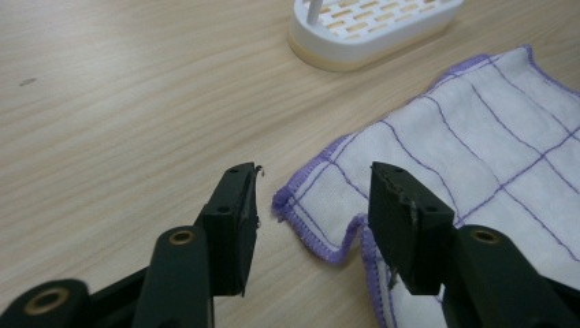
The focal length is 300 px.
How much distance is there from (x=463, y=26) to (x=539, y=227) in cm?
19.1

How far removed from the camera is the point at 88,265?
0.131 meters

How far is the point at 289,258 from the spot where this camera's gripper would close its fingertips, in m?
0.050

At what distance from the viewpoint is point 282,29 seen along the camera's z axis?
0.233 metres

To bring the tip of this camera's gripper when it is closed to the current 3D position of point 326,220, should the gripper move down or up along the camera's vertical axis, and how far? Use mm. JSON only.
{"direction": "down", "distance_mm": 22}

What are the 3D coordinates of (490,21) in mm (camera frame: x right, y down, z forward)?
(191, -137, 281)

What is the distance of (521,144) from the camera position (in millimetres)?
203

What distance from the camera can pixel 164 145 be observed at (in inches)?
6.56

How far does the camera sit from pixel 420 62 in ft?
0.769

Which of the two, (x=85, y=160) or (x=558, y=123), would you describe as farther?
(x=558, y=123)

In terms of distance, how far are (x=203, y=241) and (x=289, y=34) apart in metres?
0.190

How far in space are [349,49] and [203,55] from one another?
10.1 centimetres

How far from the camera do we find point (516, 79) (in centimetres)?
23.8

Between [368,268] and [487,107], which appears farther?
[487,107]

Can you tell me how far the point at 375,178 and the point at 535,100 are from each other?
0.717 ft

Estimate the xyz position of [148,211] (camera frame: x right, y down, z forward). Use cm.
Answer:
(-7.0, 2.3, 14.6)

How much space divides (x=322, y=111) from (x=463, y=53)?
0.148 meters

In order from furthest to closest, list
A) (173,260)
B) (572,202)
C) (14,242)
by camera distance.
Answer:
(572,202), (14,242), (173,260)

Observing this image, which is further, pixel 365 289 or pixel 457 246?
pixel 365 289

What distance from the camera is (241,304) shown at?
13.1 cm

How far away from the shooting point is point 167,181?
15.6 cm

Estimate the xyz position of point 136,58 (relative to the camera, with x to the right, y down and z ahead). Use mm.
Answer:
(-103, -71, 197)

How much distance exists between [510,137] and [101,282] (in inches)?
10.14

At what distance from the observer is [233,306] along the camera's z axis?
13.0cm

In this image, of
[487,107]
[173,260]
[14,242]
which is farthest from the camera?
[487,107]

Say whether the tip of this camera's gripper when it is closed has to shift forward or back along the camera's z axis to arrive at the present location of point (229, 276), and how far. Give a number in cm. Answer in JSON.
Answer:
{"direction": "back", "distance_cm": 4.1}

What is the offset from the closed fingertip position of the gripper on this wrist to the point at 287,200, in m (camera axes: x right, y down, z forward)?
(-0.011, 0.011, 0.043)
